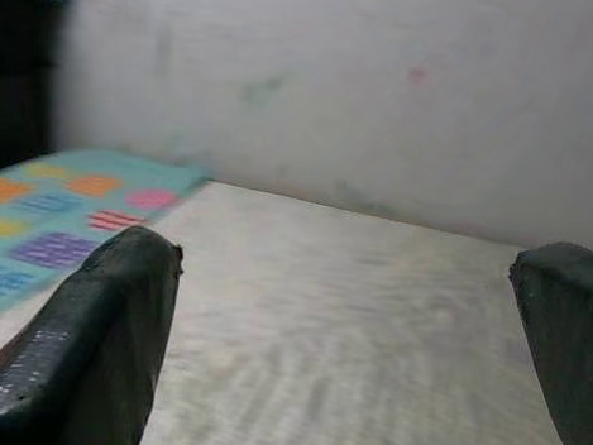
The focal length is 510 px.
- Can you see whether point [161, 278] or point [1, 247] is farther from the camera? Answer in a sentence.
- That would be point [1, 247].
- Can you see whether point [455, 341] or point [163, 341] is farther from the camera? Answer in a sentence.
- That would be point [455, 341].
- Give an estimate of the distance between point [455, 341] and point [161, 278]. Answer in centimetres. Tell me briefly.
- Roughly 85.8 cm in a straight line.
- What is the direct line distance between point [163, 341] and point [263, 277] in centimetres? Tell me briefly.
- Approximately 91.0 cm.
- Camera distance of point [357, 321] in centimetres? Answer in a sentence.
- It's roughly 89.3 cm from the lens.
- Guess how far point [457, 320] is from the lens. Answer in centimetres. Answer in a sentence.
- Point [457, 320] sits about 93.7 cm away.
